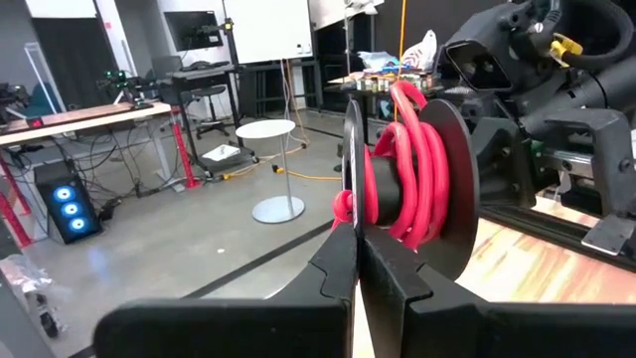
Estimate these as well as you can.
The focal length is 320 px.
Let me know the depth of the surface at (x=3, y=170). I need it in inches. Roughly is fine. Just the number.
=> 96
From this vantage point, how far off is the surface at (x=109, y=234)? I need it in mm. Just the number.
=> 2378
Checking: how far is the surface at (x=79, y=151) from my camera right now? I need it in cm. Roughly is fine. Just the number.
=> 282
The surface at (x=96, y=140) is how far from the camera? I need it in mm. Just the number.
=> 2992
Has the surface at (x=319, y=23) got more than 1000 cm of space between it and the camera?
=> no
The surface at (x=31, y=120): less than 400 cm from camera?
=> yes
